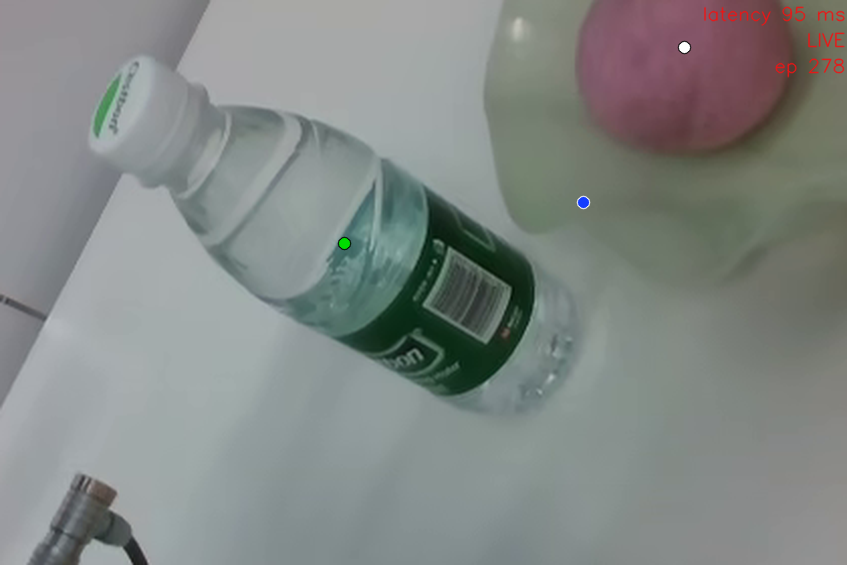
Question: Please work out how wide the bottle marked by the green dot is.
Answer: 2.3 in

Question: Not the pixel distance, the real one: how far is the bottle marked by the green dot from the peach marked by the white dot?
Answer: 4.7 in

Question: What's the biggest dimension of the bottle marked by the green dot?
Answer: 7.1 in

